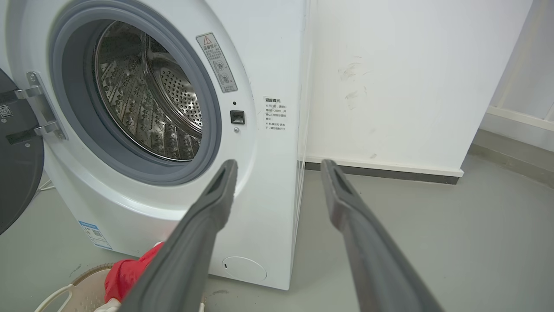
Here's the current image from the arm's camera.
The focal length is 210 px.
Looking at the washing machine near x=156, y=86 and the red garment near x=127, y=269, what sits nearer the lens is the red garment.
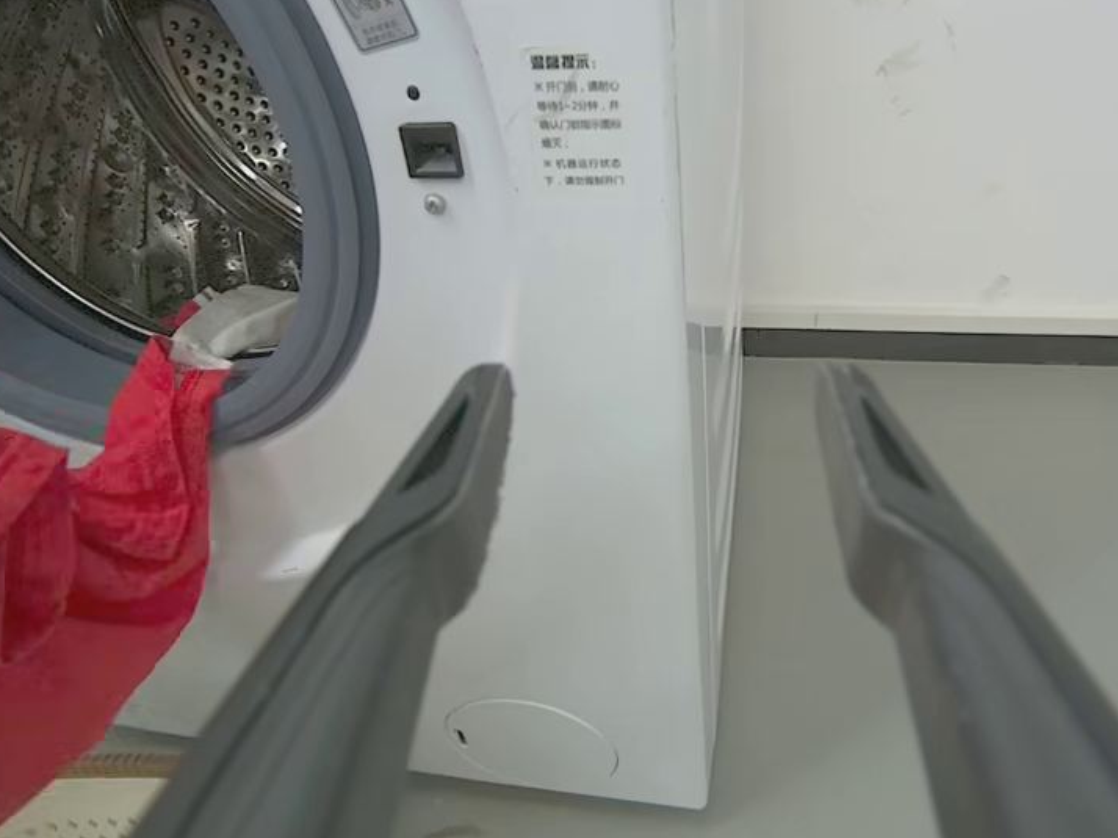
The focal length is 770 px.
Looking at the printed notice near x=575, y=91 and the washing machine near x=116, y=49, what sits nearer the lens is the printed notice.
